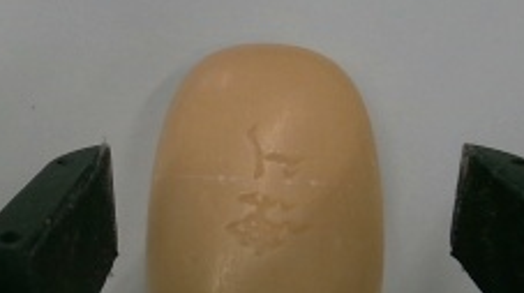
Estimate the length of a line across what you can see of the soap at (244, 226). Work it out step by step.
Physical span ≈ 5.6 cm
Edges: (148, 226), (382, 226)
Apparent span = 382 − 148 = 234 px
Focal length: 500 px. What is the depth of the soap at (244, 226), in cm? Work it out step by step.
Depth = focal length × physical span ÷ apparent span = 500 × 5.6 ÷ 234 = 12.0 cm
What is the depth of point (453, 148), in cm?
14.7
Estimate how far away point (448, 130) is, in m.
0.149
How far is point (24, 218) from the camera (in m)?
0.073
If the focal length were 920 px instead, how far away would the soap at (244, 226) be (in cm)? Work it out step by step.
Depth = focal length × physical span ÷ apparent span = 920 × 5.6 ÷ 234 = 22.0 cm
